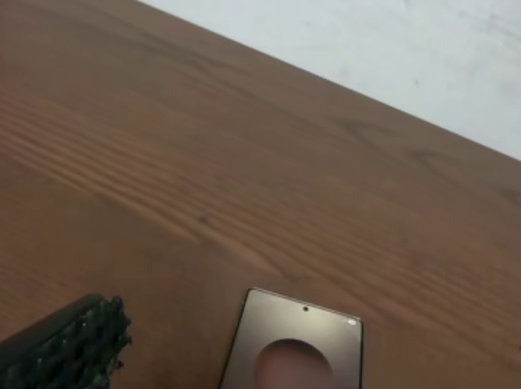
Operator: Up or down from the gripper's aim in the wrist cam: how far to the phone at 291,375?
Robot: down by 0.153 meters
Operator: Approach-axis distance from fingertips to the phone at 291,375, please.
Robot: 0.110 meters
Operator: Do you need to move left to be aligned with the phone at 291,375? (yes/no)
Robot: yes
